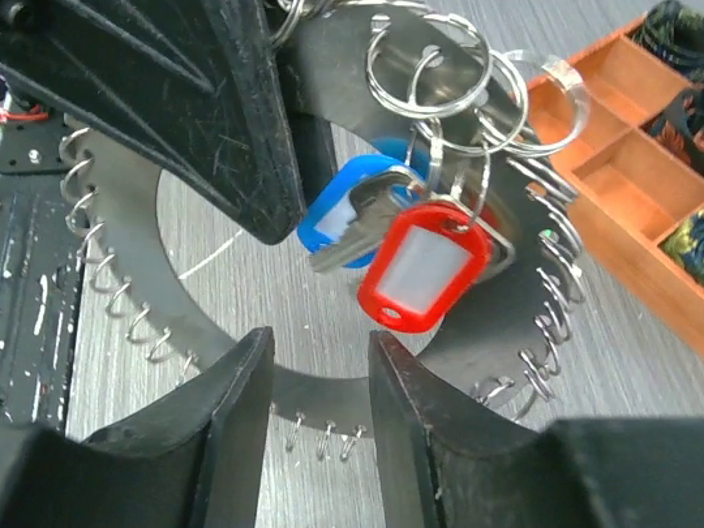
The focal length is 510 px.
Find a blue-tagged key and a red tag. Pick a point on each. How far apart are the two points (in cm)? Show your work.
Blue-tagged key: pixel (330, 214), depth ≈ 12.0 cm
Red tag: pixel (429, 260), depth ≈ 10.8 cm
Offset in the image plane ≈ 2.4 cm
Depth offset = 12.0 − 10.8 = 1.2 cm
Total distance = √(offset in the image plane² + depth offset²) = √(2.4² + 1.2²) = 2.7 cm
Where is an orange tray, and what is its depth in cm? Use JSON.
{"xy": [640, 192], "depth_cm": 45.3}
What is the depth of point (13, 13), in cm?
10.3
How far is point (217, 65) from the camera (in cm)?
9.8
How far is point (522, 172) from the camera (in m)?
0.10
